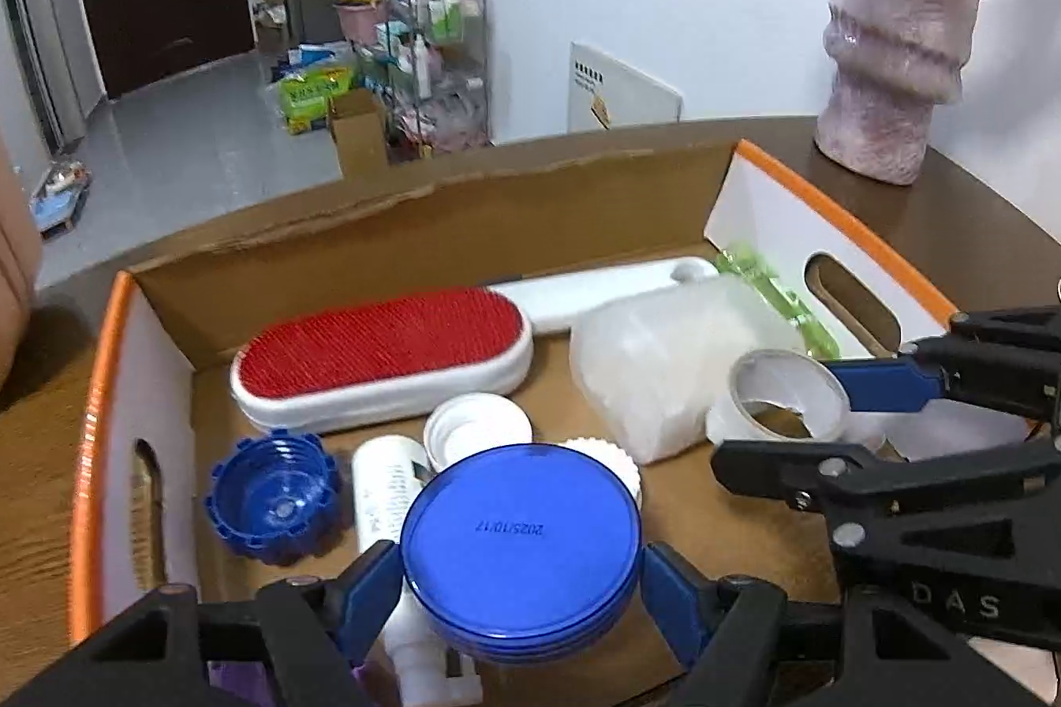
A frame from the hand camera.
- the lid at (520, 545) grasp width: 0.058 m
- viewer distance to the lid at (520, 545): 0.141 m
